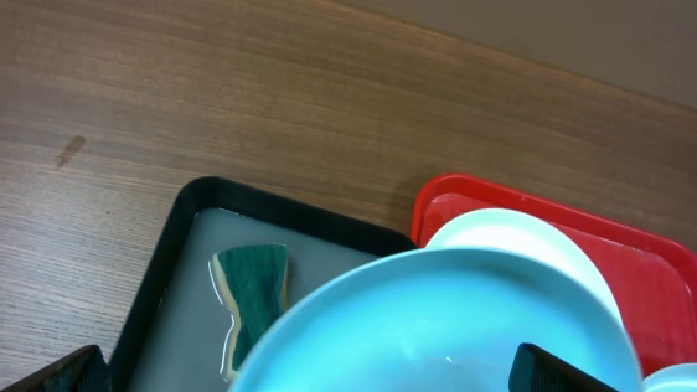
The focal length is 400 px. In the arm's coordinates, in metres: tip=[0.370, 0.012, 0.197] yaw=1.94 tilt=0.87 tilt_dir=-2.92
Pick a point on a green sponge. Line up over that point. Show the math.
Green sponge: at (248, 267)
Going straight down, the gripper lands at: (258, 385)
Gap right in the picture ≈ -0.012 m
Gap up in the picture ≈ 0.077 m
Picture right, in the arm's axes = (cos(yaw), sin(yaw)) = (cos(1.94), sin(1.94)) = (-0.361, 0.933)
Picture up, in the arm's axes = (-sin(yaw), cos(yaw)) = (-0.933, -0.361)
Move = gap right * picture right + gap up * picture up = -0.012 * (-0.361, 0.933) + 0.077 * (-0.933, -0.361) = (-0.068, -0.039) m
New position = tip + move = (0.370, 0.012) + (-0.068, -0.039) = (0.302, -0.027) m
Distance to move = sqrt((-0.068)^2 + (-0.039)^2) = 0.078 m
Lined up before the move (within 0.02 m)? 0.078 >= 0.02, so no
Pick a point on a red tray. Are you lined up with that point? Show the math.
Red tray: at (652, 271)
Going straight down, the gripper lands at: (258, 385)
Gap right in the picture ≈ 0.372 m
Gap up in the picture ≈ 0.104 m
Picture right, in the arm's axes = (cos(yaw), sin(yaw)) = (cos(1.94), sin(1.94)) = (-0.361, 0.933)
Picture up, in the arm's axes = (-sin(yaw), cos(yaw)) = (-0.933, -0.361)
Move = gap right * picture right + gap up * picture up = 0.372 * (-0.361, 0.933) + 0.104 * (-0.933, -0.361) = (-0.231, 0.310) m
New position = tip + move = (0.370, 0.012) + (-0.231, 0.310) = (0.139, 0.322) m
Distance to move = sqrt((-0.231)^2 + 0.310^2) = 0.387 m
Lined up (within 0.02 m)? 0.387 >= 0.02, so no
